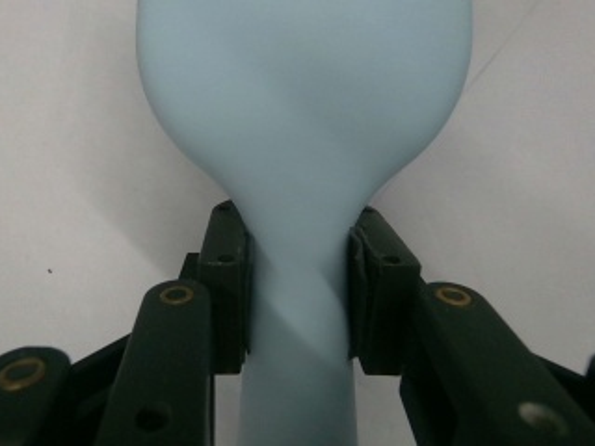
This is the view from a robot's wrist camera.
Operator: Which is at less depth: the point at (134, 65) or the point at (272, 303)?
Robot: the point at (272, 303)
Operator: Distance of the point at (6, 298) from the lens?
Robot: ~12.3 centimeters
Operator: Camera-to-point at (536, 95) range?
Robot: ~15.5 centimeters
